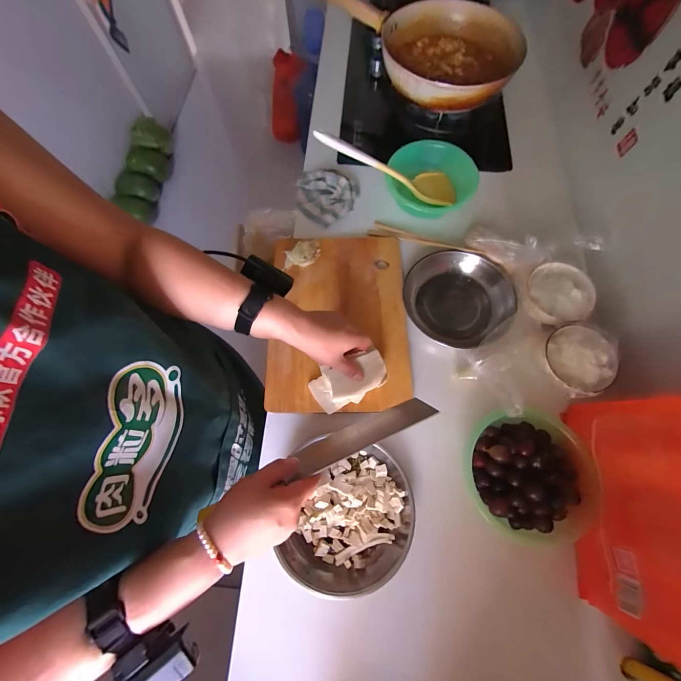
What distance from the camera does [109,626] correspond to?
0.809 feet

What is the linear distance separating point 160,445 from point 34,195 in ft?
0.784

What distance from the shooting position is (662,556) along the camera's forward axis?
1.120 feet

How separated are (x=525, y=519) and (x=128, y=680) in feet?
1.553

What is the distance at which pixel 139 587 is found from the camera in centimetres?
25.8

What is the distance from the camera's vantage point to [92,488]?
0.247 meters

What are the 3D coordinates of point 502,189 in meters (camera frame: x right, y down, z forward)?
(0.382, -0.356, 0.697)

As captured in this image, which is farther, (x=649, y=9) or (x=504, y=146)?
(x=504, y=146)

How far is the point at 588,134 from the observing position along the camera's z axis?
59.6 cm

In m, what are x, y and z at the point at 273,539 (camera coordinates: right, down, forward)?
(-0.071, 0.211, 0.313)

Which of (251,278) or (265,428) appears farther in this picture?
(265,428)

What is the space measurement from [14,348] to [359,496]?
42.9cm

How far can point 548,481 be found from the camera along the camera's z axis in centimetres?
40.4

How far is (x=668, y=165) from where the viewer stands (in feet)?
1.703

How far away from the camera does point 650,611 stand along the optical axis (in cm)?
33.5

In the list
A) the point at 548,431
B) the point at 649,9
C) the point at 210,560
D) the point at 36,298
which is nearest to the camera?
the point at 36,298

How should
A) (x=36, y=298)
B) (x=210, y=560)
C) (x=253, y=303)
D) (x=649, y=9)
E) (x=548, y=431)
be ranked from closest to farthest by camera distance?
(x=36, y=298) → (x=210, y=560) → (x=253, y=303) → (x=548, y=431) → (x=649, y=9)

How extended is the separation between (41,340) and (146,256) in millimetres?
143

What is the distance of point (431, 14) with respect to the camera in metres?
0.646

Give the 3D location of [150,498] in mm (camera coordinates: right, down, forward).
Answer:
(-192, 160, 299)

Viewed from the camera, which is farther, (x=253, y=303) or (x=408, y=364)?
(x=408, y=364)

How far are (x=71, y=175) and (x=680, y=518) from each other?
71.3 cm

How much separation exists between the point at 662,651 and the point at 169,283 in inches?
26.48
